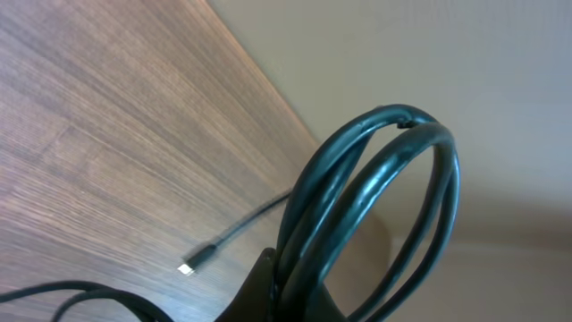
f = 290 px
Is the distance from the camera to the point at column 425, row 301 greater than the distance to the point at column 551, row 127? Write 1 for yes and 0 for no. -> 1
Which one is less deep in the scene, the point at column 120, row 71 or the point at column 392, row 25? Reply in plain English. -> Of the point at column 120, row 71 and the point at column 392, row 25, nearest the camera position is the point at column 120, row 71.
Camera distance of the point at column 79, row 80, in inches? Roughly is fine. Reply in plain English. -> The point at column 79, row 80 has a depth from the camera of 12 inches.
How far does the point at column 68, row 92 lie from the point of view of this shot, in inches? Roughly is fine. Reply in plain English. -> The point at column 68, row 92 sits 12 inches from the camera.
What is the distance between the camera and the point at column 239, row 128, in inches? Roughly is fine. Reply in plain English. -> The distance from the camera to the point at column 239, row 128 is 19 inches.
